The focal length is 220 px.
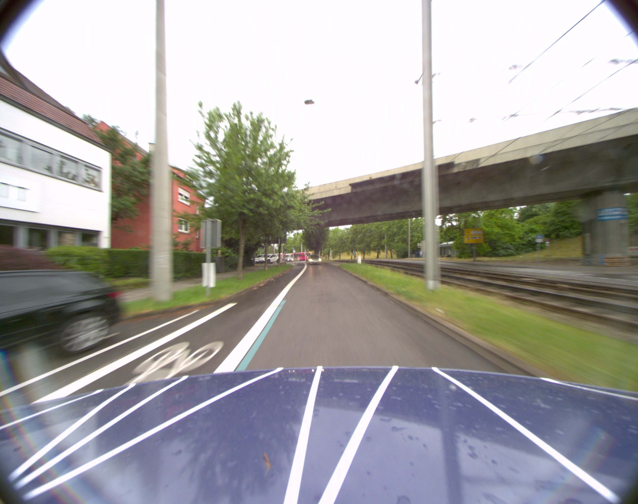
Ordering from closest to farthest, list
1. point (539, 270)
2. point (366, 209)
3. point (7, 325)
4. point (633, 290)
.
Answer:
point (7, 325)
point (633, 290)
point (539, 270)
point (366, 209)

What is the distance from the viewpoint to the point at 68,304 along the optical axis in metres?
3.70

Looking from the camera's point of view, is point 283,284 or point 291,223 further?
point 291,223

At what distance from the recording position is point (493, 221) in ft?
128

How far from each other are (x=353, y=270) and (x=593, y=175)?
20588 millimetres

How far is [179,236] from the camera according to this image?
11.6 m

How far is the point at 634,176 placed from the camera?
16.7 m

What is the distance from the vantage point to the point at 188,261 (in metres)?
13.9

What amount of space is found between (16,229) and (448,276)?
2196 cm

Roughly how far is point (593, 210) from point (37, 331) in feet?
106

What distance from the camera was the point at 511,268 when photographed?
2167cm

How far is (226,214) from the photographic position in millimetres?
10858

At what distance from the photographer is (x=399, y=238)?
5902cm

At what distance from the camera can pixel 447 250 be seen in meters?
64.6

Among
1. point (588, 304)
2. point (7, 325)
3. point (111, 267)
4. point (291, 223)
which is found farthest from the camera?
point (291, 223)

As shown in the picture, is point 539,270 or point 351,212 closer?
point 539,270

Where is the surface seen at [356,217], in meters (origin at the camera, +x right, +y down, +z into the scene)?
(4.81, -5.01, 30.14)

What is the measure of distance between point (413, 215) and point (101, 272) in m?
29.2

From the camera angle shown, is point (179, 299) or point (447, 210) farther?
point (447, 210)

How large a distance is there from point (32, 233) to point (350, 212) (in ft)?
88.9

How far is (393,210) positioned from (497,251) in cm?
3257

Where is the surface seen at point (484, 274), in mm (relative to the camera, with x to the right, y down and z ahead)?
(11492, 1386, 15727)

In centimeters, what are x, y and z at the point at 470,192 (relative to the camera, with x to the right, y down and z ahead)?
(1508, -621, 2254)
